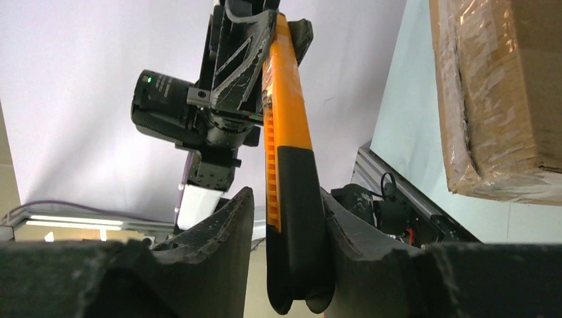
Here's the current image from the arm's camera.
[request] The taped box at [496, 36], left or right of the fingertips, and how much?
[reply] Right 12.6cm
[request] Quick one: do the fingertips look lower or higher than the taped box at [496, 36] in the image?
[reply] Lower
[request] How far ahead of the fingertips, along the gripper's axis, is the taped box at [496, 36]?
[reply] 8.0cm
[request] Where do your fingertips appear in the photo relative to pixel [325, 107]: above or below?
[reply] Below
